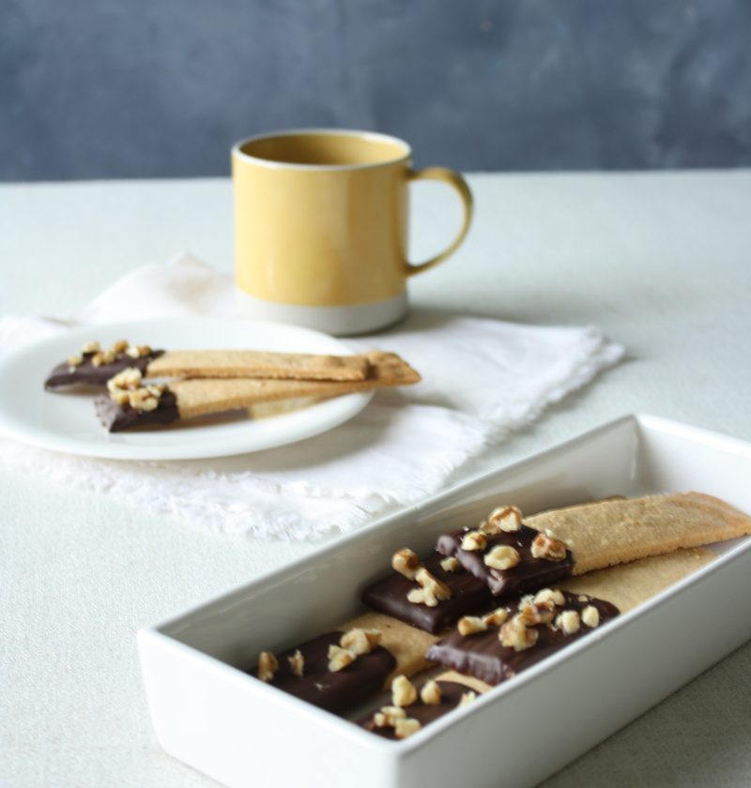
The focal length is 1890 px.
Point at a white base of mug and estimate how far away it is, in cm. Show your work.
Location: (326, 313)
Opposite edges: (239, 310), (401, 317)
Span in the image = sqrt((401 - 239)**2 + (317 - 310)**2) = 162 px
Actual span ~ 7.7 cm
Distance from the camera = focal length * actual span / span in the image = 1890 * 7.7 / 162 = 89.8 cm
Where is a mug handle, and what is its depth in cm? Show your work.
Location: (466, 203)
Opposite edges: (436, 265), (450, 170)
Span in the image = sqrt((450 - 436)**2 + (265 - 170)**2) = 96 px
Actual span ~ 4.7 cm
Distance from the camera = focal length * actual span / span in the image = 1890 * 4.7 / 96 = 92.5 cm
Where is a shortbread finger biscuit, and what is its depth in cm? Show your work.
Location: (227, 394)
Opposite edges: (98, 408), (416, 374)
Span in the image = sqrt((416 - 98)**2 + (408 - 374)**2) = 320 px
Actual span ~ 13.0 cm
Distance from the camera = focal length * actual span / span in the image = 1890 * 13.0 / 320 = 76.8 cm
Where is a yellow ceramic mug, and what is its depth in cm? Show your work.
Location: (328, 228)
Opposite edges: (305, 324), (350, 132)
Span in the image = sqrt((350 - 305)**2 + (324 - 132)**2) = 197 px
Actual span ~ 9.3 cm
Distance from the camera = focal length * actual span / span in the image = 1890 * 9.3 / 197 = 89.2 cm
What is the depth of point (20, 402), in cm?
78.2
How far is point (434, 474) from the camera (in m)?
0.745
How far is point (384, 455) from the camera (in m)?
0.760
